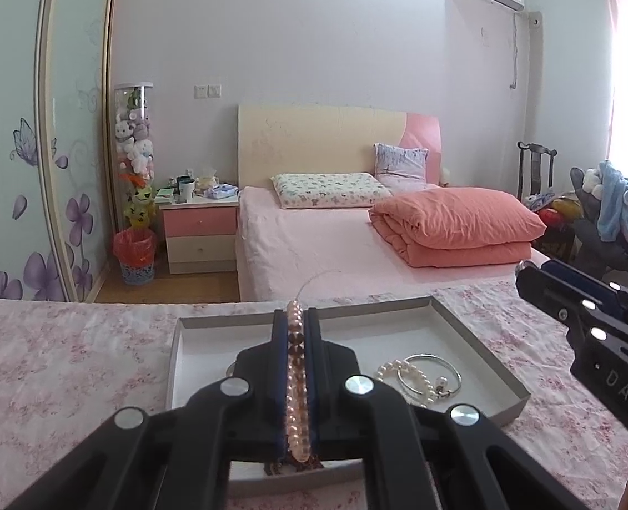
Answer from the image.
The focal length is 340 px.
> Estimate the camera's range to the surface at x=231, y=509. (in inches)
8 in
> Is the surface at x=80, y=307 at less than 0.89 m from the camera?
yes
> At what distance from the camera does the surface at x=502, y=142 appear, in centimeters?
267 cm
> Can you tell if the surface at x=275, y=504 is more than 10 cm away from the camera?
yes
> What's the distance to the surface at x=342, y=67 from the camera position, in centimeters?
210 cm
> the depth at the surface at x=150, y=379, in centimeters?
31 cm
